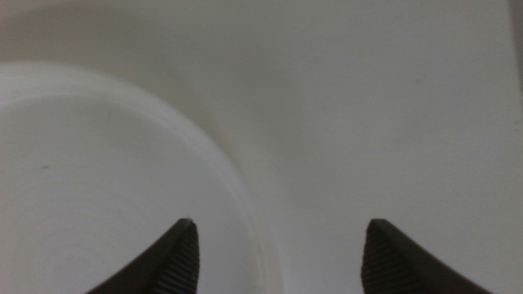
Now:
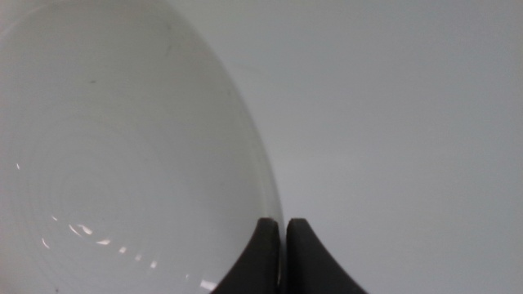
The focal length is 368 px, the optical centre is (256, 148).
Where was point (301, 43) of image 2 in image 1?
out of view
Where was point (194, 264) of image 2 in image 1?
out of view
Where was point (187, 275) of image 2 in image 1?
out of view
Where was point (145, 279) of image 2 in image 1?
out of view
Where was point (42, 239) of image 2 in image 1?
out of view
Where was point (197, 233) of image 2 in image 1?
out of view
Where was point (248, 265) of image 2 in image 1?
on the gripper
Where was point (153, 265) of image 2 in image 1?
out of view
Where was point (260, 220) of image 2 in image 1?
on the gripper
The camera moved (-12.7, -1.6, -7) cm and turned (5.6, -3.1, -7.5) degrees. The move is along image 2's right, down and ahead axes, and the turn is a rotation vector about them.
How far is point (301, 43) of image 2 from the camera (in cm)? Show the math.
Same point in image 1: out of view, so can't triangulate
Depth ~ 23.5 cm
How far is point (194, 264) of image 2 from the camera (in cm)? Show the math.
Same point in image 1: out of view, so can't triangulate
Depth ~ 14.9 cm
